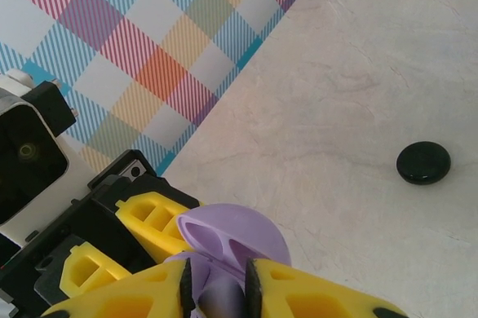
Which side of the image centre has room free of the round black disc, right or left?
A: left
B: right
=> A
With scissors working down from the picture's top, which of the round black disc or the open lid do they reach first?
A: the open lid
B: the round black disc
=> B
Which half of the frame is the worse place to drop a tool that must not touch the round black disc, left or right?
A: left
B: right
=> B
